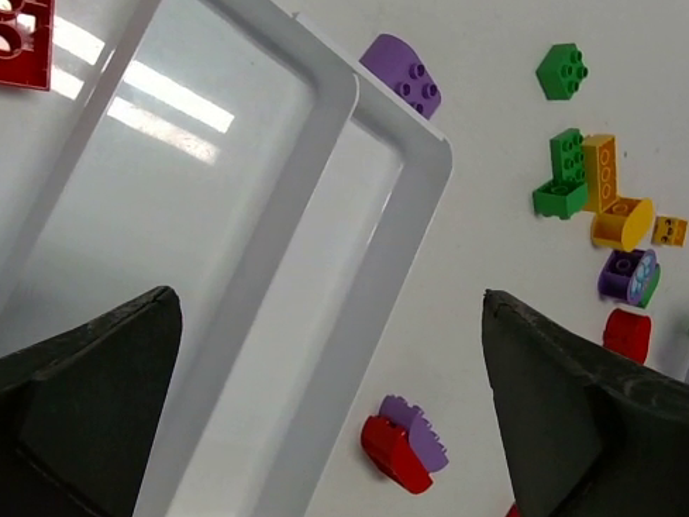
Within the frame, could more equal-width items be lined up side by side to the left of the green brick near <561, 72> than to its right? Yes
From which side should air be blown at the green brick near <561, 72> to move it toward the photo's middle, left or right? Right
